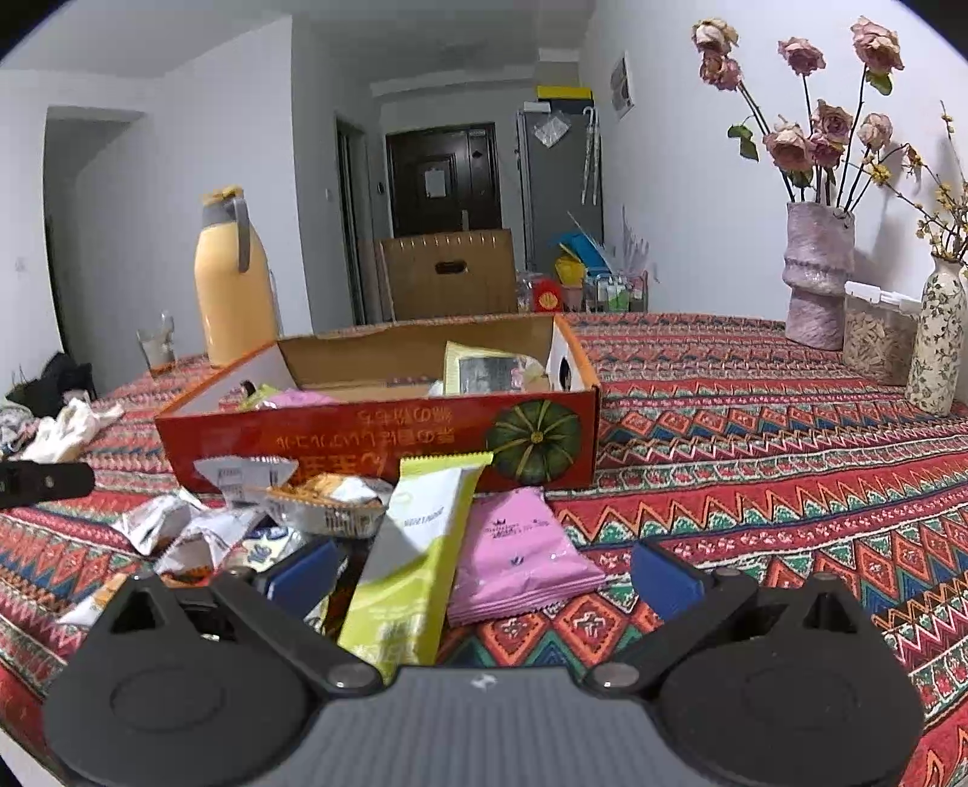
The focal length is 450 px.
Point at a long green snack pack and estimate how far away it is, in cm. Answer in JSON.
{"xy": [398, 608], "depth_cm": 16.6}
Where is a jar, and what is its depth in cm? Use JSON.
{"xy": [869, 359], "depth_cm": 44.1}
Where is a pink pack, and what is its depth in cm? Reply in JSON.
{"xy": [519, 564], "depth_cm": 20.5}
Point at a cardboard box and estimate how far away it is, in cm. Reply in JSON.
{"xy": [542, 433], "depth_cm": 26.8}
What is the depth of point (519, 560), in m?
0.206
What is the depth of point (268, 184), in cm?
234.6
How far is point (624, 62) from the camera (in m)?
1.613
